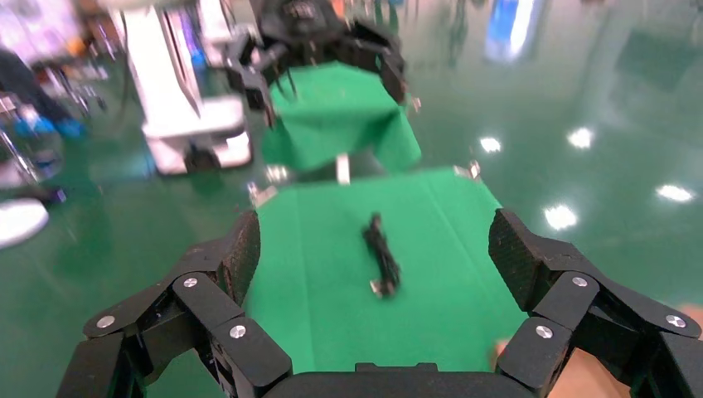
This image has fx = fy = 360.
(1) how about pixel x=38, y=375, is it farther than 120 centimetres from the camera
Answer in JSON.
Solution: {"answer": false}
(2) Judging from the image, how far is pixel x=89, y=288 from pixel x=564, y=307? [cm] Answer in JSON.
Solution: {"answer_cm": 72.2}
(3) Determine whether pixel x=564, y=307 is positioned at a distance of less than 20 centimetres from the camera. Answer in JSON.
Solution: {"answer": true}
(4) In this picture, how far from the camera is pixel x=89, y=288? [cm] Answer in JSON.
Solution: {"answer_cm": 60.0}
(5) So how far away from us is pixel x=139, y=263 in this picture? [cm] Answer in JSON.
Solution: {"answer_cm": 64.0}
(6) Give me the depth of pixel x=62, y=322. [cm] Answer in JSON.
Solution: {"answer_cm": 55.3}
